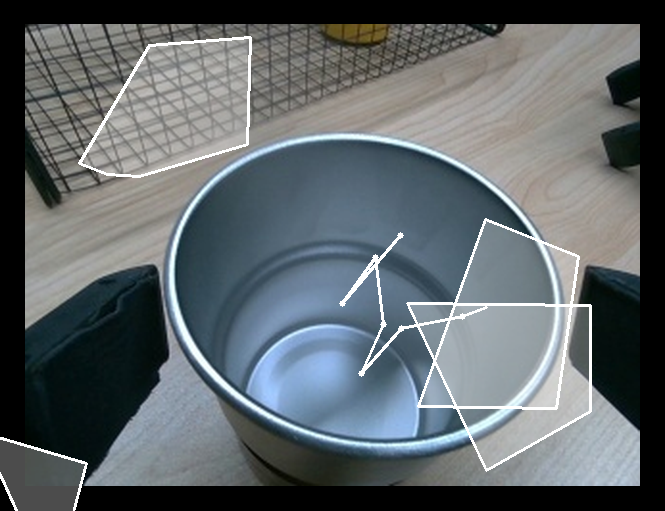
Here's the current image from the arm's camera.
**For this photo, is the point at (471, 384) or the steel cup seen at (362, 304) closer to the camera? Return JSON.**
{"value": "point at (471, 384)"}

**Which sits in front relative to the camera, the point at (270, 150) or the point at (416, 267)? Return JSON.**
{"value": "point at (270, 150)"}

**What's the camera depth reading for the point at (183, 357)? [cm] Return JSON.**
{"value_cm": 16}

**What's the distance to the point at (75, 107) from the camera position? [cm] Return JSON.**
{"value_cm": 25}

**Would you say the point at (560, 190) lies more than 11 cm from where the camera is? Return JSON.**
{"value": true}

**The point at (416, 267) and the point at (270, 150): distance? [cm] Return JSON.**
{"value_cm": 5}

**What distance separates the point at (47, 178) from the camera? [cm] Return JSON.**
{"value_cm": 18}

